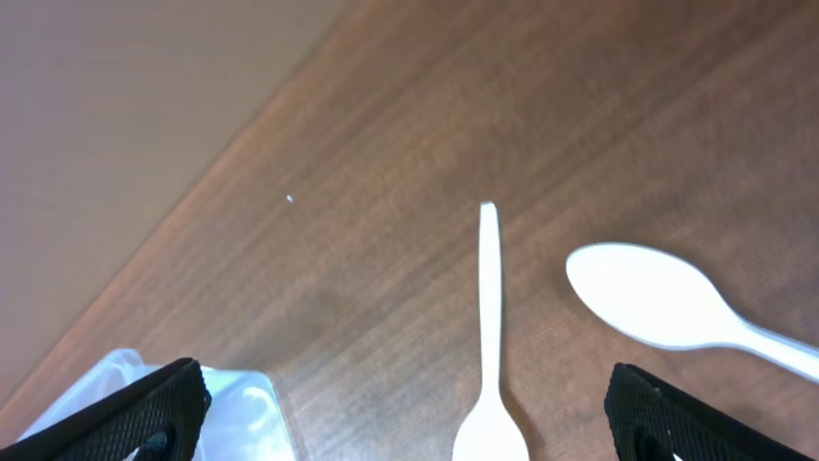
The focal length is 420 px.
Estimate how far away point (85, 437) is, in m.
0.061
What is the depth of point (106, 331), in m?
0.411
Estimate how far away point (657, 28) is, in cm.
22.0
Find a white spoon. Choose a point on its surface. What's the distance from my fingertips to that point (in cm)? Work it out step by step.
Where the fingertips would meet: at (404, 381), depth ≈ 9.5 cm
White spoon: at (646, 292), depth ≈ 18.2 cm
Ahead = object depth − fingertip depth = 18.2 − 9.5 = 8.7 cm
Right of the fingertips ≈ 10.7 cm
Down from the fingertips ≈ -0.7 cm
Total distance = √(ahead² + right² + down²) = √(8.7² + 10.7² + (-0.7)²) = 13.8 cm
